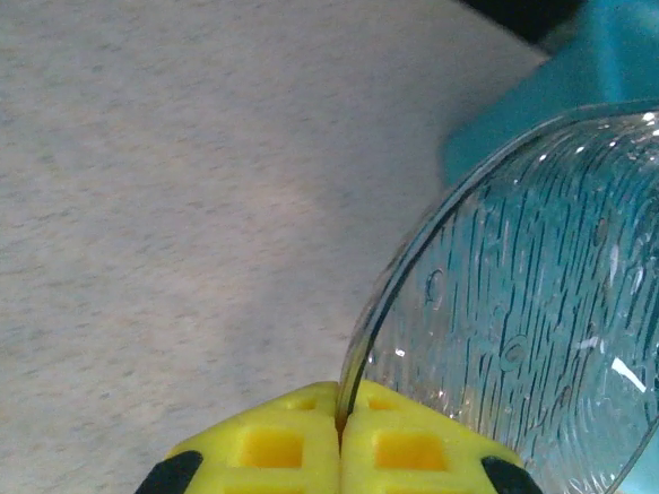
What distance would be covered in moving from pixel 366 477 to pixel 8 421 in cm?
28.7

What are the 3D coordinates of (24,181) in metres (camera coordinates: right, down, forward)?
(-0.197, -0.042, 0.283)

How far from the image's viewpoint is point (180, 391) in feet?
0.97

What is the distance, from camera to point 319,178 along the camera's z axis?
0.37m

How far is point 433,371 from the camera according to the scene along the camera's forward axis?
0.12m

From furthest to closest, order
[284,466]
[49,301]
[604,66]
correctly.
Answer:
[49,301]
[604,66]
[284,466]

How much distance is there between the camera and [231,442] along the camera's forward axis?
0.218 ft

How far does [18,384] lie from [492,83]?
1.633ft

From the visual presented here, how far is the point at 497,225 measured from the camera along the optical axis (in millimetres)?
117

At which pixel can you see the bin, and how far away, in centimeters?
[605,67], 25.2 centimeters

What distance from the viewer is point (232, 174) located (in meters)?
0.34

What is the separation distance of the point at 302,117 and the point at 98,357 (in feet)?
0.79

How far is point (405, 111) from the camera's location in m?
0.42

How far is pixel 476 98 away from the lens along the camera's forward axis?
0.46m

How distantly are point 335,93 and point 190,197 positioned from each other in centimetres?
16.2

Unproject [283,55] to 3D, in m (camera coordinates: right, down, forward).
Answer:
(-0.040, -0.165, 0.378)

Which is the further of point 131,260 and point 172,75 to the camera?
point 172,75

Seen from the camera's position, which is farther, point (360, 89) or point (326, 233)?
point (360, 89)
